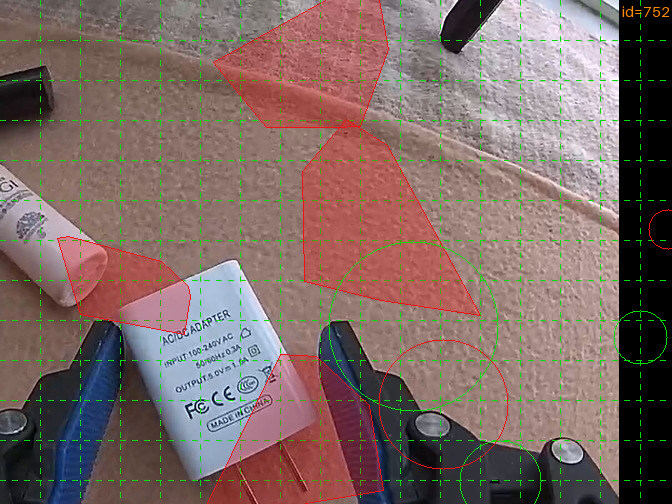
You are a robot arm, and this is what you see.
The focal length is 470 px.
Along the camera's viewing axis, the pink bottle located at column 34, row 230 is 11.0cm out.
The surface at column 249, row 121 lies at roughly 16.0cm from the camera.
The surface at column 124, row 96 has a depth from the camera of 15.3cm.
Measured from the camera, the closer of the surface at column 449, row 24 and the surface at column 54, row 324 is the surface at column 54, row 324.
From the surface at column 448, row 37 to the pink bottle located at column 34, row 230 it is 19.0cm.
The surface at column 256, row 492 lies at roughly 12.0cm from the camera.
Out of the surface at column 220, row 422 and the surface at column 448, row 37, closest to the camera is the surface at column 220, row 422.
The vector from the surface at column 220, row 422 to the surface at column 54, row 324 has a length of 5.9cm.
